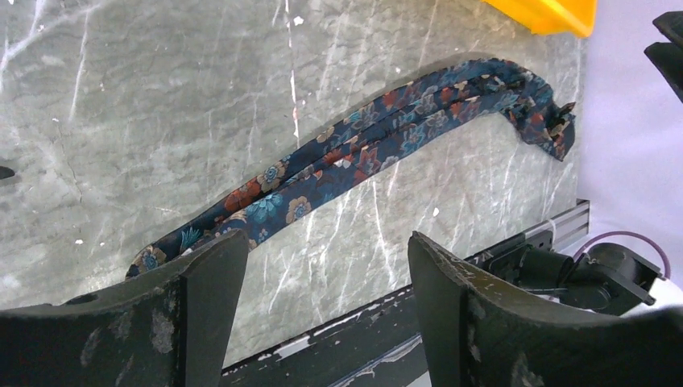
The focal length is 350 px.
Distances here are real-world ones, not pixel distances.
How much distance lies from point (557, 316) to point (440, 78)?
328 millimetres

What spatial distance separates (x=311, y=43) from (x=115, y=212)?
18.4cm

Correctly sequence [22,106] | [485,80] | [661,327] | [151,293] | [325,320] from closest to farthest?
[661,327], [151,293], [22,106], [325,320], [485,80]

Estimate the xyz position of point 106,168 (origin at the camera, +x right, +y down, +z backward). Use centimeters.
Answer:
(-13.6, -1.6, -20.1)

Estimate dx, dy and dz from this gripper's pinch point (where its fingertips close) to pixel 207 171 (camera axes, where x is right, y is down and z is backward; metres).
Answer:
(-0.085, -0.034, -0.087)

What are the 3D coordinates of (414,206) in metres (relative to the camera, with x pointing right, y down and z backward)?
(0.079, 0.012, -0.370)

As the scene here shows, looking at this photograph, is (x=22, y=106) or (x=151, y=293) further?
(x=22, y=106)

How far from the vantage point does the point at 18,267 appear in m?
0.183

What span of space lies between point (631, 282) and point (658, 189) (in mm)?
317

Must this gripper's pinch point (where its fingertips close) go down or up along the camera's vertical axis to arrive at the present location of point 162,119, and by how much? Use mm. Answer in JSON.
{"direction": "up", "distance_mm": 65}

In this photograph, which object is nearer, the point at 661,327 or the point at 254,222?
the point at 661,327

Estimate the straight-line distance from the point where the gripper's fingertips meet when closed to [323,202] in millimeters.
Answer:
141

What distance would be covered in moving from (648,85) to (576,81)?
0.406 feet

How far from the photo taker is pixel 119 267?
21.1 cm

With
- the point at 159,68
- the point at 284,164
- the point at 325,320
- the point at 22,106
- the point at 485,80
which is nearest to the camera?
the point at 22,106

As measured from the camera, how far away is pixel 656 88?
1.912 ft

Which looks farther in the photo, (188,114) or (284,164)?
(284,164)

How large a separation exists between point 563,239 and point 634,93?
0.926ft

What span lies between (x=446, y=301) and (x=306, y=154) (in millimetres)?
198

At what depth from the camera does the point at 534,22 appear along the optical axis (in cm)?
42.9

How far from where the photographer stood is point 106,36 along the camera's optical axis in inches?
7.62

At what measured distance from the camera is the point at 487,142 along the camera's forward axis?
0.443 m

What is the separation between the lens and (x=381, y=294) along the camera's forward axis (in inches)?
14.03

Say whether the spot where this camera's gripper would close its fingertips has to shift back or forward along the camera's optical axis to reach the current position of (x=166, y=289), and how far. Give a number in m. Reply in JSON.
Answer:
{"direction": "back", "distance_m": 0.066}

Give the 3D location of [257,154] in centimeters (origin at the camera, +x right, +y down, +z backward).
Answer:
(-6.1, -3.0, -25.7)

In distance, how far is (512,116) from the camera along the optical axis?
1.516 ft

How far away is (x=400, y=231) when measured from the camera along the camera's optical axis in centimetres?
36.2
